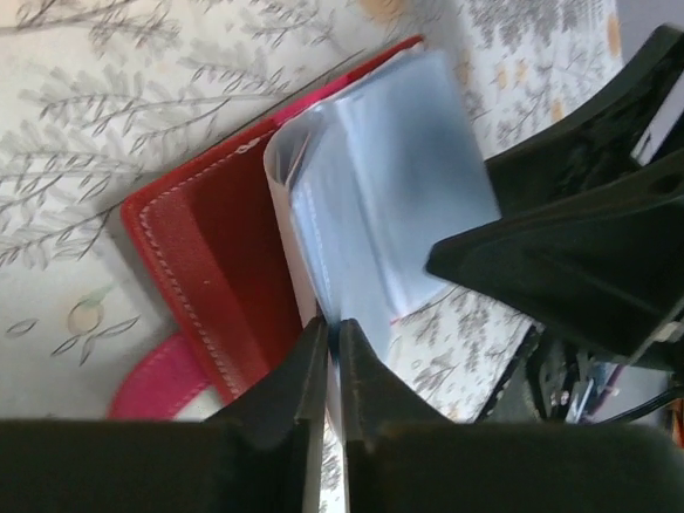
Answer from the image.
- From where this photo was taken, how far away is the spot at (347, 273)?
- Somewhere near 163 mm.
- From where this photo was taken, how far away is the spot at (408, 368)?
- Somewhere near 236 mm.
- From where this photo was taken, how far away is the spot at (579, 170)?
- Somewhere near 217 mm.
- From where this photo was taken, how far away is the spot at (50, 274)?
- Somewhere near 122 mm.
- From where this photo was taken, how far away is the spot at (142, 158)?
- Somewhere near 139 mm.
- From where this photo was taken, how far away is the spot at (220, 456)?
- Somewhere near 32 mm.
